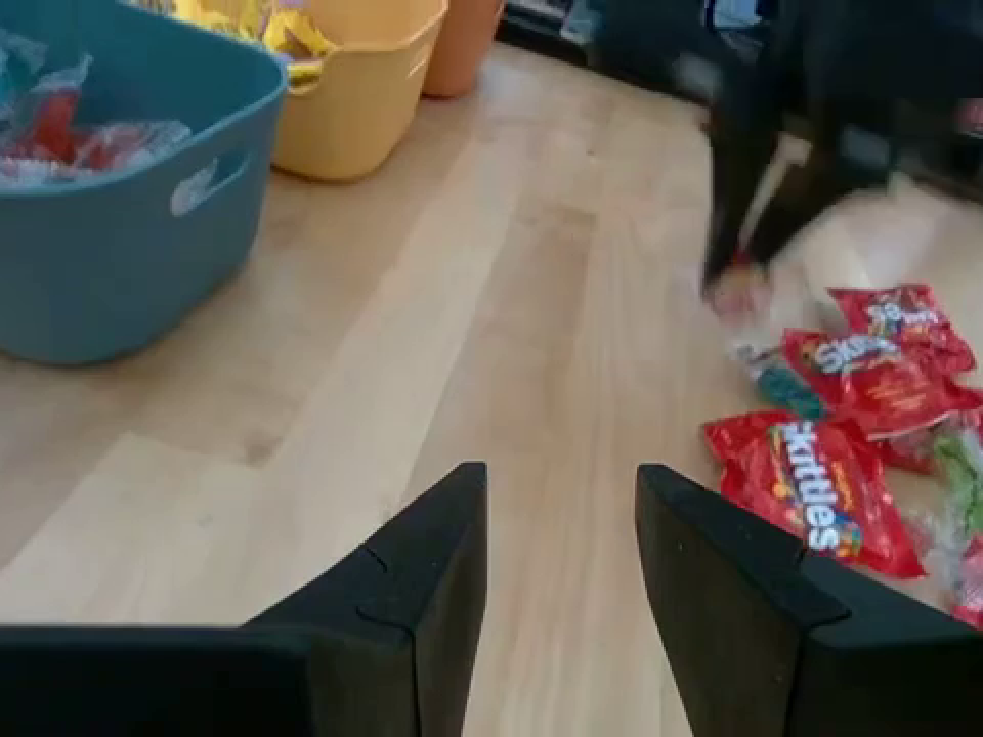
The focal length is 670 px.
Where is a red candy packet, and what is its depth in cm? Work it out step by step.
Position in the image: (891, 314)
Endpoints: (848, 289), (967, 345)
Size in pixels = √((967 - 848)² + (345 - 289)²) = 132 px
Physical size ≈ 7.3 cm
Distance from the camera = focal length · physical size / size in pixels = 670 · 7.3 / 132 = 37.1 cm
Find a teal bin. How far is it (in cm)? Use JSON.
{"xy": [78, 269], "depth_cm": 19.7}
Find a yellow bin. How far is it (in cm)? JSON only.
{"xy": [347, 115], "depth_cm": 33.5}
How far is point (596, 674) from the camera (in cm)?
19.8
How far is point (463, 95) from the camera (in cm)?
50.4
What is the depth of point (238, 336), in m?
0.264
